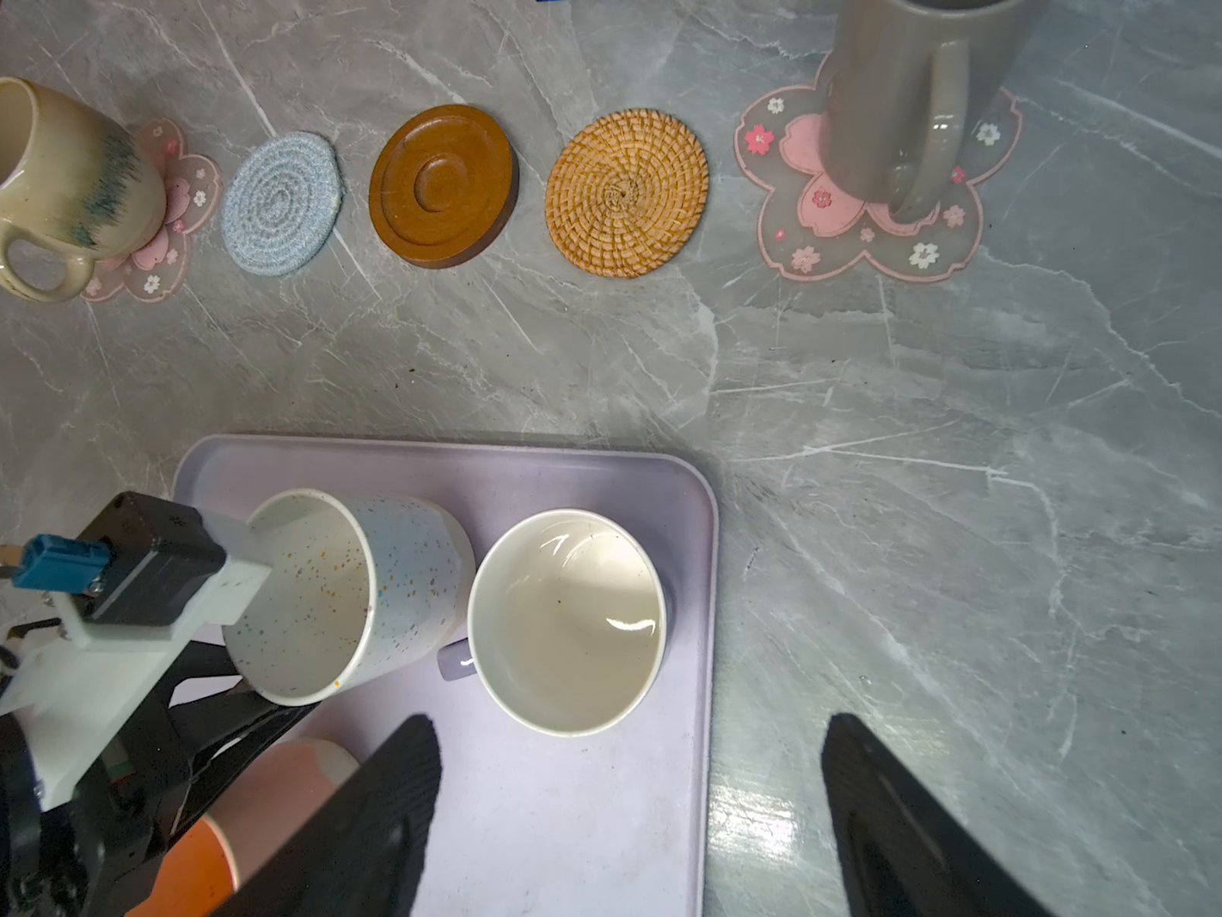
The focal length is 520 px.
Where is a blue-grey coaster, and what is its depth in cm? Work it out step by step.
Position in the image: (281, 205)
Edge pixels: (249, 271), (317, 135)
Size in pixels = √((317 - 249)² + (271 - 135)²) = 152 px
Real size ≈ 10.9 cm
Distance = focal length × real size / size in pixels = 520 × 10.9 / 152 = 37.3 cm
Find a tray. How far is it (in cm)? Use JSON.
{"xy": [567, 826], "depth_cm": 28.5}
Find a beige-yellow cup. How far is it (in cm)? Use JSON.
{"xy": [46, 167], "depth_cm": 33.7}
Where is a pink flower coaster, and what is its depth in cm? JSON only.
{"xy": [823, 228], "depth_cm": 30.2}
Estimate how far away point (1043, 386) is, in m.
0.267
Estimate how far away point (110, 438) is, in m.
0.404
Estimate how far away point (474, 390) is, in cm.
33.9
